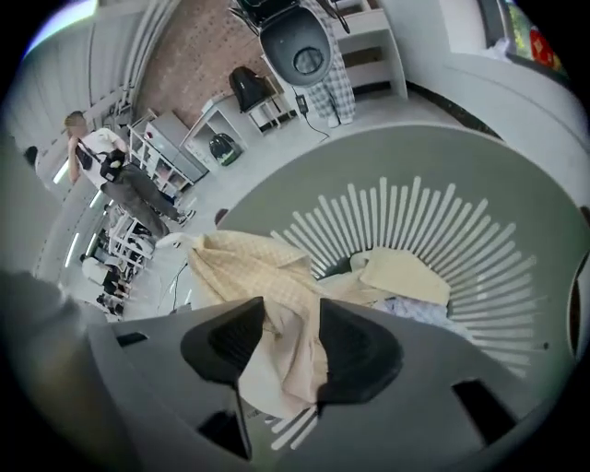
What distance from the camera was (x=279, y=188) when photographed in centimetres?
15.0

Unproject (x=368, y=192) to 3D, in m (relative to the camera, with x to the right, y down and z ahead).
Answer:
(0.097, -0.052, 0.162)

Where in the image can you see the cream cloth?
[268, 277]

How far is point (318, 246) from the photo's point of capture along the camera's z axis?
238mm

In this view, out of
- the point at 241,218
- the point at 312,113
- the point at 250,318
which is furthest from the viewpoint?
the point at 312,113

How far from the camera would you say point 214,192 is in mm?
1343

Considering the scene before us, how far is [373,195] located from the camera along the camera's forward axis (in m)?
0.16

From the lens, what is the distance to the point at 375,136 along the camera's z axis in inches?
4.14

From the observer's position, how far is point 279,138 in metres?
1.23

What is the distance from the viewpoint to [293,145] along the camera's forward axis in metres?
0.96

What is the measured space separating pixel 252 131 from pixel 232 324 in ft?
7.50

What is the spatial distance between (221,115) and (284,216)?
2181 millimetres

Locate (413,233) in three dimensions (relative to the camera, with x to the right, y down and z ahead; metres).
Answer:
(0.192, 0.001, 0.180)

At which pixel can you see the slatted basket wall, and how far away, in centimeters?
(416,222), 16.1 centimeters

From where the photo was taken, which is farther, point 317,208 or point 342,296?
point 342,296

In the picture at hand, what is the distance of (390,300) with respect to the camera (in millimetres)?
220

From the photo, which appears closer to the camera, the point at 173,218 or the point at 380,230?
the point at 380,230

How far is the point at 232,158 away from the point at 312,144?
51.37 inches

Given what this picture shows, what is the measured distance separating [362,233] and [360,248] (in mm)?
51
